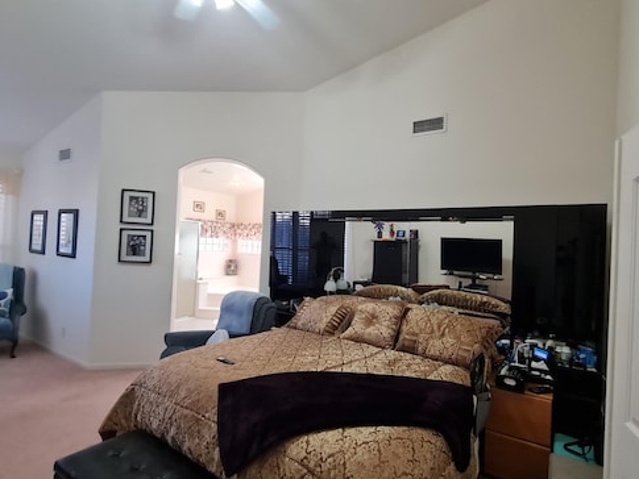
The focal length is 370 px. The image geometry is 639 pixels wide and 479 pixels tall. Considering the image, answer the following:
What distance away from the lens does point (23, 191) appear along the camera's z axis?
5.50 m

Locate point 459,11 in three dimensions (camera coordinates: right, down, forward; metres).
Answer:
(1.13, -1.84, 2.96)

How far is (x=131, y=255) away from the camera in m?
4.23

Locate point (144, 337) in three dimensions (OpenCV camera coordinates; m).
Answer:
(-1.96, 1.11, 4.26)

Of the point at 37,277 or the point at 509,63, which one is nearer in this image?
the point at 509,63

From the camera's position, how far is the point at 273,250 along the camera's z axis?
13.4 feet

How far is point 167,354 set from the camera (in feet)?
10.8

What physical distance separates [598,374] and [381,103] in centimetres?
275

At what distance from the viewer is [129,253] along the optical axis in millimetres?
4234

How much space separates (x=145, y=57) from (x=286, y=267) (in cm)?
243

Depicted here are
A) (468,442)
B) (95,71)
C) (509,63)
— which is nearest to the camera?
(468,442)

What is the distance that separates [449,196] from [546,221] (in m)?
0.77

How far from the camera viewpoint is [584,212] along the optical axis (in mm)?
2334

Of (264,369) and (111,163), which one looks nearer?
(264,369)

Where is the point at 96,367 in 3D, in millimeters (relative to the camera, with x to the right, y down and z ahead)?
(-2432, 1413, 4165)

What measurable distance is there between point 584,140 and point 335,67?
233cm

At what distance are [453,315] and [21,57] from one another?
14.4ft

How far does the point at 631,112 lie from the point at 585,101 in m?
0.58

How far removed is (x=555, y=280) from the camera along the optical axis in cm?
243

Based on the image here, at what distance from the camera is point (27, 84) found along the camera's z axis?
3.96 metres

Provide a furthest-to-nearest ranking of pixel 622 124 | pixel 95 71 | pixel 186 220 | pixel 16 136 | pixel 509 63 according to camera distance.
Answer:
1. pixel 186 220
2. pixel 16 136
3. pixel 95 71
4. pixel 509 63
5. pixel 622 124

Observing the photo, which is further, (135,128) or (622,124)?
(135,128)

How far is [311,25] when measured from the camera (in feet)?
10.1
